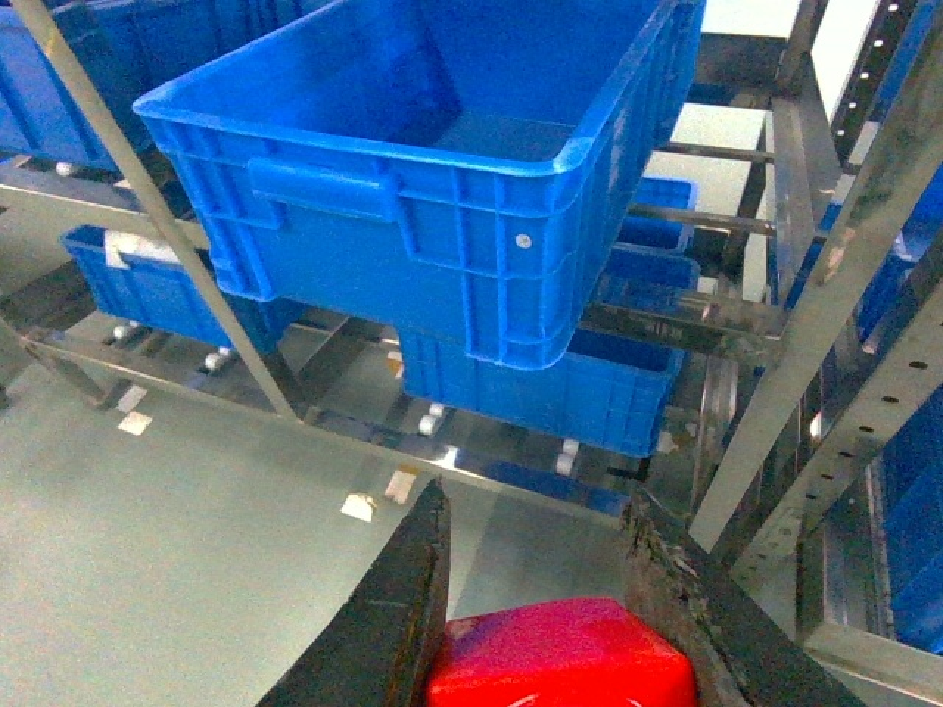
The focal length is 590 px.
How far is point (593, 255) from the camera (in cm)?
47.3
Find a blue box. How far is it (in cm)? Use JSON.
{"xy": [414, 165], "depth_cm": 35.1}
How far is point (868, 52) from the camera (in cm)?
87.4
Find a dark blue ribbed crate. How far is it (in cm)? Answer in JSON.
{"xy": [604, 394], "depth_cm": 83.0}
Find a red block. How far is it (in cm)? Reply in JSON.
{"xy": [575, 651], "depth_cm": 7.2}
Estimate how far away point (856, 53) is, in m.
0.869
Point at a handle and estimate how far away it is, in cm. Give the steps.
Position in the image: (299, 184)
Edge pixels: (319, 210), (325, 169)
Apparent size = √((325 - 319)² + (210 - 169)²) = 41 px
Physical size ≈ 2.7 cm
Distance from the camera = focal length · physical size / apparent size = 590 · 2.7 / 41 = 38.9 cm
